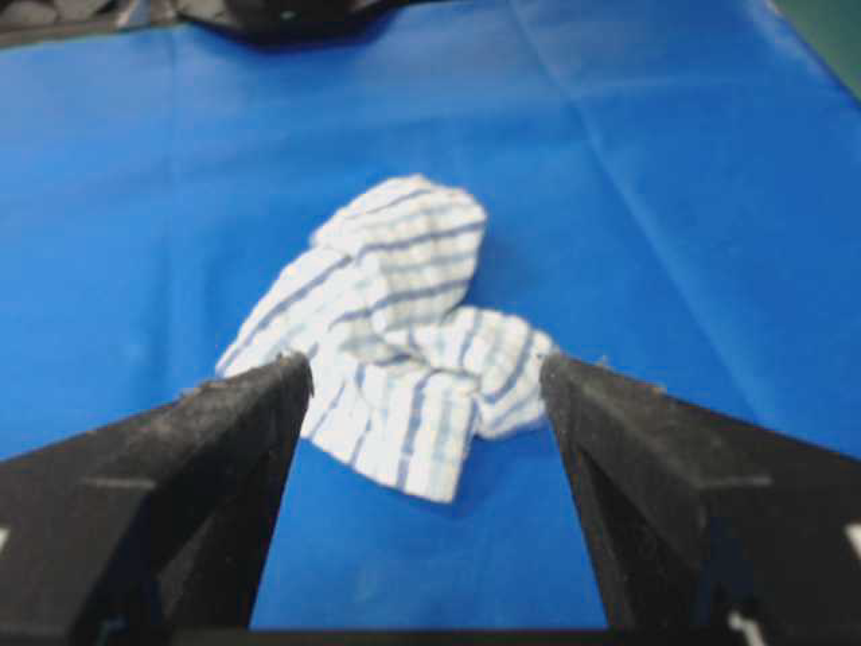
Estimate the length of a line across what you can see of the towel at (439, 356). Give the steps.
Real size ≈ 14.2 cm
Endpoints: (303, 253), (531, 425)
Size in pixels = √((531 - 303)² + (425 - 253)²) = 286 px
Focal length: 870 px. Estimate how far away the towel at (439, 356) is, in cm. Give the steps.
Distance = focal length · real size / size in pixels = 870 · 14.2 / 286 = 43.2 cm
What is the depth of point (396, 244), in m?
0.423
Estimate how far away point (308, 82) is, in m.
0.669
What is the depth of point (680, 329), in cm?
44.4
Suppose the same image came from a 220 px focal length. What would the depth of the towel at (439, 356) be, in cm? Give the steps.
Distance = focal length · real size / size in pixels = 220 · 14.2 / 286 = 10.9 cm
